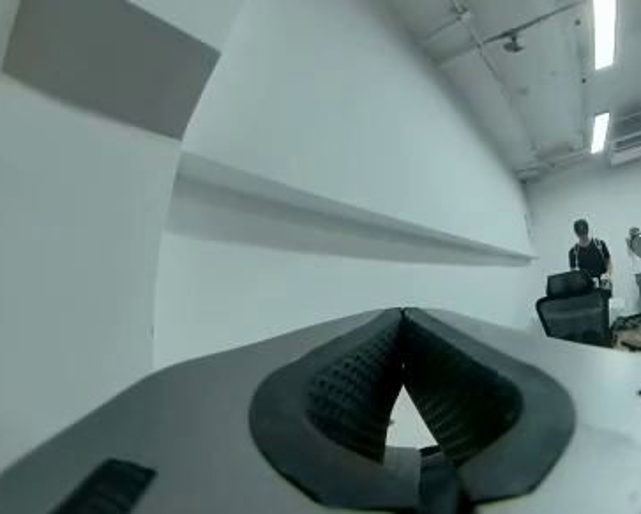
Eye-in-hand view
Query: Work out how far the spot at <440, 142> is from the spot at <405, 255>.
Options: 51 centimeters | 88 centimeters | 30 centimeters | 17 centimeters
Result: 88 centimeters
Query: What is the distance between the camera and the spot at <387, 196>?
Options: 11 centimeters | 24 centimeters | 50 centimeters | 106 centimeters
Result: 106 centimeters
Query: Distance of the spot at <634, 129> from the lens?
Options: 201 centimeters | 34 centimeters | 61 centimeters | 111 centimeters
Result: 201 centimeters
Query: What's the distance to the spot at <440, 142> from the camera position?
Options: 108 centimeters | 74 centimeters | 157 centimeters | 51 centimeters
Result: 157 centimeters
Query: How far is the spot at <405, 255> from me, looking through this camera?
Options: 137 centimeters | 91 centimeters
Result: 137 centimeters
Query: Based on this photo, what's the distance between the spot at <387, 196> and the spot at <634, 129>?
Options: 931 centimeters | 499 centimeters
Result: 499 centimeters
